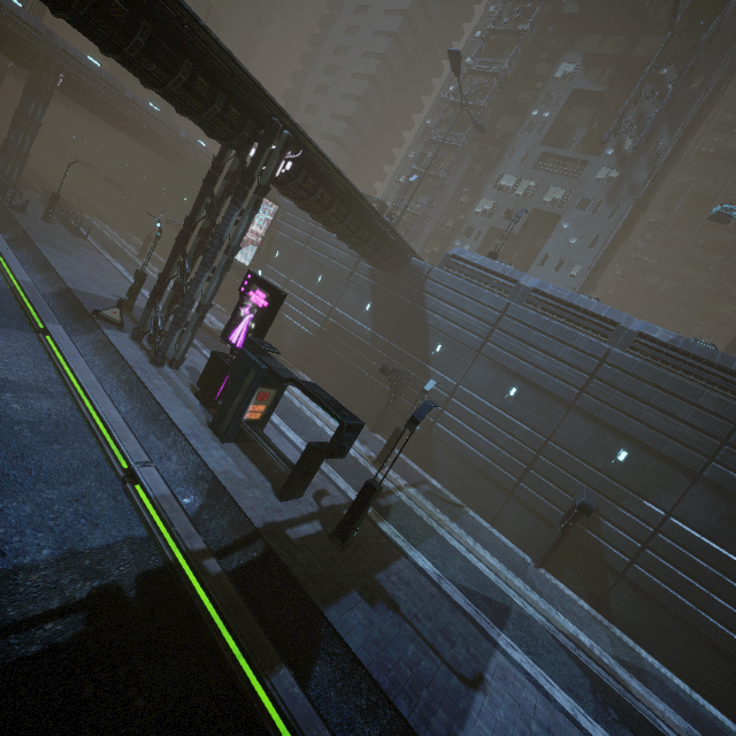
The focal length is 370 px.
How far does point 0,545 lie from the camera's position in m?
7.96

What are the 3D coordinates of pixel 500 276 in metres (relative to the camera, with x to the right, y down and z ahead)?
(8.54, -5.88, 23.67)

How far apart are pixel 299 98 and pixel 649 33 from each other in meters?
44.6

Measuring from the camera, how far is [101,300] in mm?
20984

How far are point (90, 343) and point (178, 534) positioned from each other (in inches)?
479

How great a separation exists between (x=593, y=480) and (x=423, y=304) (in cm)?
1440

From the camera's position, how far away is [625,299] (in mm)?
54250

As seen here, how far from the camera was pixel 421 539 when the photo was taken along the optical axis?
51.0 ft

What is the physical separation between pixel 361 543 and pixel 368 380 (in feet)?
48.3

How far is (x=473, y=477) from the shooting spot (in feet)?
73.2

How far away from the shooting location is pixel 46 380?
13.8 meters

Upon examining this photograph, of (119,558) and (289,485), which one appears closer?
(119,558)

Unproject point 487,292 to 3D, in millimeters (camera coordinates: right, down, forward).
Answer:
(7560, -4785, 23375)

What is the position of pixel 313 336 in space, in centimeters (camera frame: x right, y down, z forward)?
(-445, -258, 3000)

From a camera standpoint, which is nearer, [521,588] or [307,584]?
[307,584]

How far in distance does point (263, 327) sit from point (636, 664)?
69.8 ft

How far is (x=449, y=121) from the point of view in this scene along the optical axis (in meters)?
42.2

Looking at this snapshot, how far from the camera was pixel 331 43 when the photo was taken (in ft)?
181

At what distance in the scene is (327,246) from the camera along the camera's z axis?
30.7m

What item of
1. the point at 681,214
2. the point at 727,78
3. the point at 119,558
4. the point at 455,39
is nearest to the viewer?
the point at 119,558

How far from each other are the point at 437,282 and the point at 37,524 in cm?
2291

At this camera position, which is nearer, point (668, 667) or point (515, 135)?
point (668, 667)

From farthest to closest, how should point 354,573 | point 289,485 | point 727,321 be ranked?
point 727,321 > point 289,485 > point 354,573
